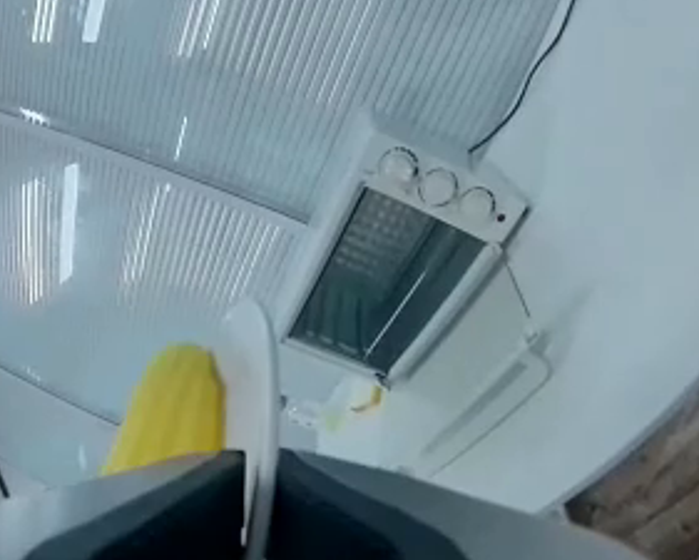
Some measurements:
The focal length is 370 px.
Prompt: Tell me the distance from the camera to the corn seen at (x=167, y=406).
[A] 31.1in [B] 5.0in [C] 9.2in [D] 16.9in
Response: B

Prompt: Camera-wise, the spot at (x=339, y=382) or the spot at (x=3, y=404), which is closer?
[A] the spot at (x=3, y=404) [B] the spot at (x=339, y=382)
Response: B

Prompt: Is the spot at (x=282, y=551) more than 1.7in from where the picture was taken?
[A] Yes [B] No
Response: A

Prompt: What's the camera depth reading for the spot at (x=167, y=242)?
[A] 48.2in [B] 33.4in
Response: B

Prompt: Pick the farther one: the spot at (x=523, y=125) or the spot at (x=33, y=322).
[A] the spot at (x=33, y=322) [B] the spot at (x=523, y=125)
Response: A

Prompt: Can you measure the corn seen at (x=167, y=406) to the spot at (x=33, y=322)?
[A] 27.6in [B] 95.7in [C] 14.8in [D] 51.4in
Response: D

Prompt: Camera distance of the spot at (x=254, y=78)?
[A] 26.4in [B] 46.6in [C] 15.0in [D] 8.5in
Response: A

